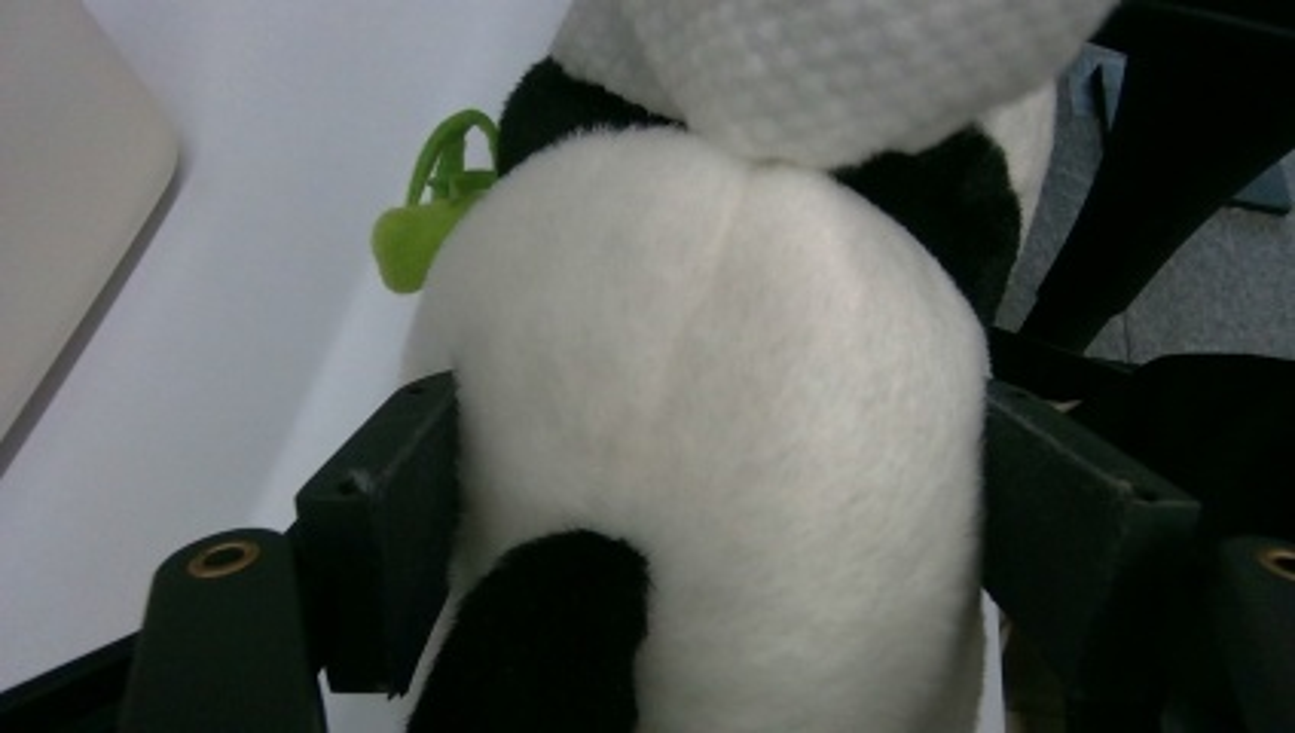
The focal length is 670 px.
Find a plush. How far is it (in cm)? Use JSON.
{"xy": [716, 279], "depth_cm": 7.4}
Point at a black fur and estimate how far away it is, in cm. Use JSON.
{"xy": [542, 603], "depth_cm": 6.8}
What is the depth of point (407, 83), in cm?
29.1
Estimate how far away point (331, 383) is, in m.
0.23
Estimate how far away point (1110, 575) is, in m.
0.07
